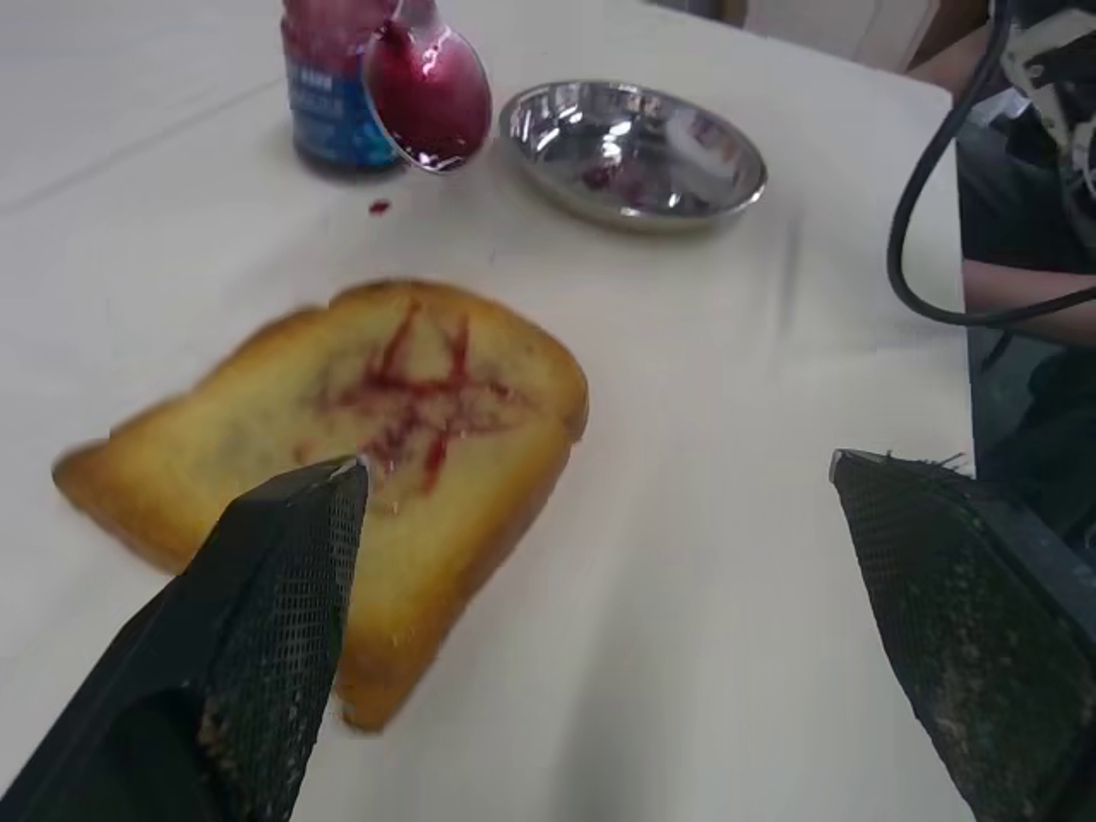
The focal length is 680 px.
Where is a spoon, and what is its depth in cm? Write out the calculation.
Location: (423, 76)
Opposite edges: (380, 125), (472, 50)
Size in pixels = sqrt((472 - 380)^2 + (125 - 50)^2) = 119 px
Actual size: about 2.9 cm
Depth = focal length * actual size / size in pixels = 680 * 2.9 / 119 = 16.6 cm
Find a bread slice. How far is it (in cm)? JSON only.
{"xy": [416, 375], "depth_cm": 21.8}
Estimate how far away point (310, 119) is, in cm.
30.8
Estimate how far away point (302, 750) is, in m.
0.073
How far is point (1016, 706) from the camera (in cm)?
6.4
